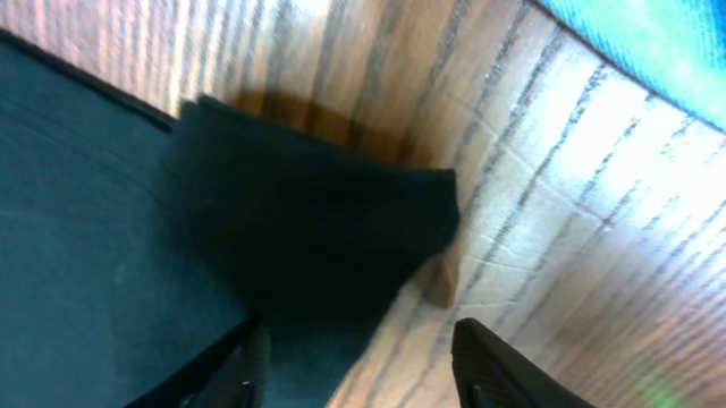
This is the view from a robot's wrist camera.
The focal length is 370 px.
**Question:** Would you need to subtract from the black cloth at 220,221's x-coordinate to reach the centre's x?
**Answer:** no

**Question:** Of right or left, which half of the picture contains the part of the grey garment at 115,306?
**Answer:** left

